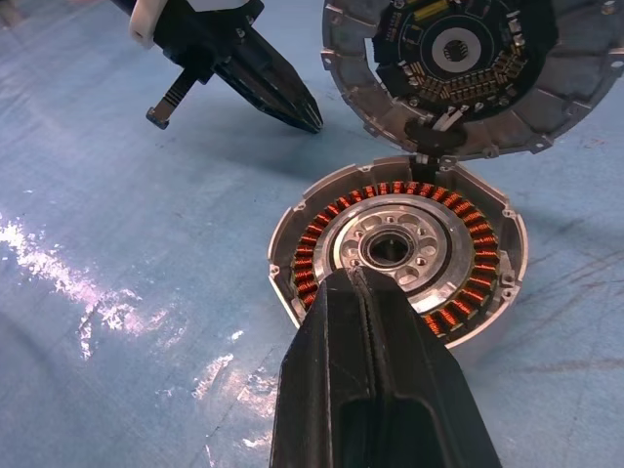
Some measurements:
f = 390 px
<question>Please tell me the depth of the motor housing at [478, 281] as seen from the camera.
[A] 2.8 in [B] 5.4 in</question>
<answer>B</answer>
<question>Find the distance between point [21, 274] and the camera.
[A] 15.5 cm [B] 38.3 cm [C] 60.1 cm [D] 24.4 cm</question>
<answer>D</answer>
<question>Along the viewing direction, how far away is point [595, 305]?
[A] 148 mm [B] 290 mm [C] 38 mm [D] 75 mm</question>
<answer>A</answer>
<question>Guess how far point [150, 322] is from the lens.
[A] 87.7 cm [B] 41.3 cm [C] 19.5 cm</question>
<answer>C</answer>
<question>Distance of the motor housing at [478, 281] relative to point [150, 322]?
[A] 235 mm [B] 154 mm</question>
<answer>B</answer>
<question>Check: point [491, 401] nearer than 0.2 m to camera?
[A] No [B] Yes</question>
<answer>B</answer>
